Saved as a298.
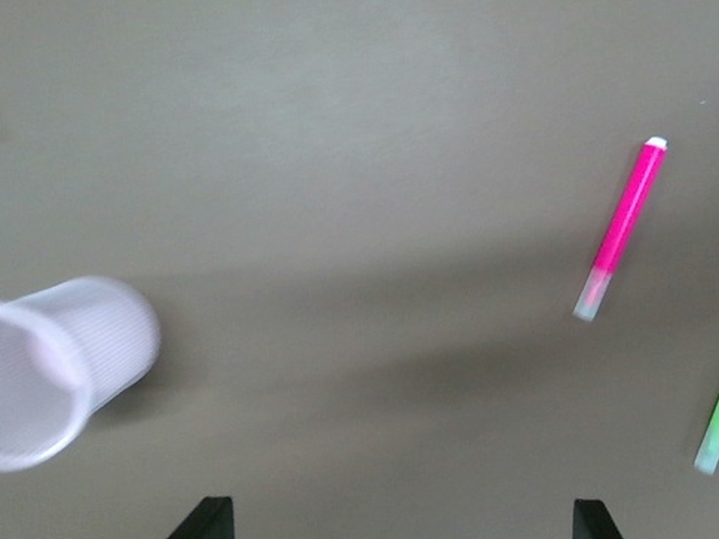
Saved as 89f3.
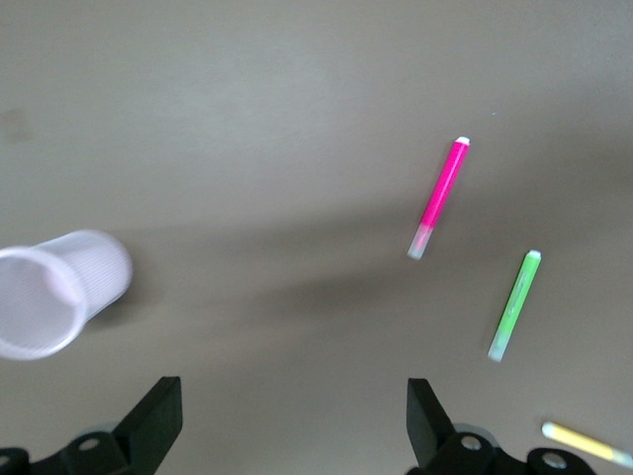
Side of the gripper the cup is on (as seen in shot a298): left
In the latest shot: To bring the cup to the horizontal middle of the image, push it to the right.
